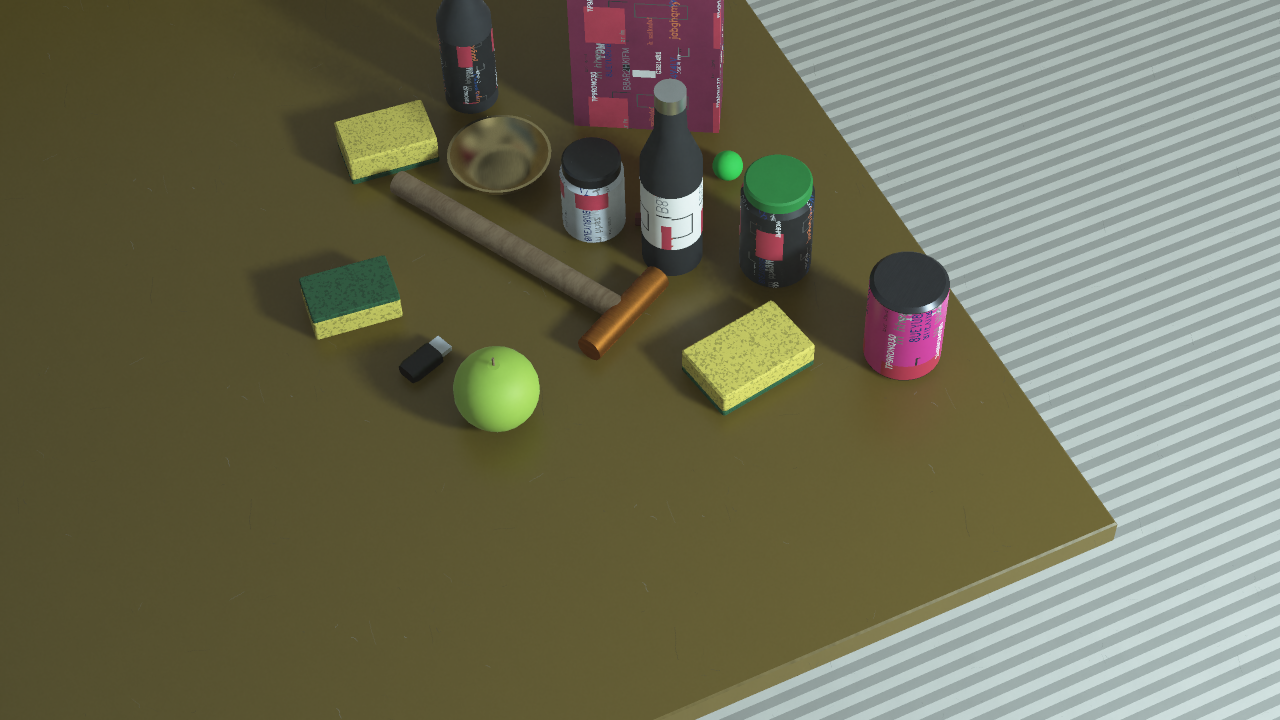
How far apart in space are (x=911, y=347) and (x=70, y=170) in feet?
2.901

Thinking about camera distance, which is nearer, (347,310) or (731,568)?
(731,568)

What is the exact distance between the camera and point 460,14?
7.683ft

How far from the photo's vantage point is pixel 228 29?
8.285ft

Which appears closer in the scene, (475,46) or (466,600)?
(466,600)

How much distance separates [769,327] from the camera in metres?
2.230

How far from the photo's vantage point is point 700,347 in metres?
2.218

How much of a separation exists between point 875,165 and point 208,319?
1.390 metres

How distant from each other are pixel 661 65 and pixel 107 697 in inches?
32.31

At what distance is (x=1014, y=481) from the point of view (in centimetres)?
215.5

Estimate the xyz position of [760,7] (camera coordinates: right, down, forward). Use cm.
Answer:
(18.6, -54.3, 362.3)

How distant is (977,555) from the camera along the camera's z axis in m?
2.107

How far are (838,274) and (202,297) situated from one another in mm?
624

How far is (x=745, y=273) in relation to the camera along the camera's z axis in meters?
2.297

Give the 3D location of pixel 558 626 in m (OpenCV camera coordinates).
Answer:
(-0.072, 0.235, 2.072)

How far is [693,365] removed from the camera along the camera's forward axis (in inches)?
86.89
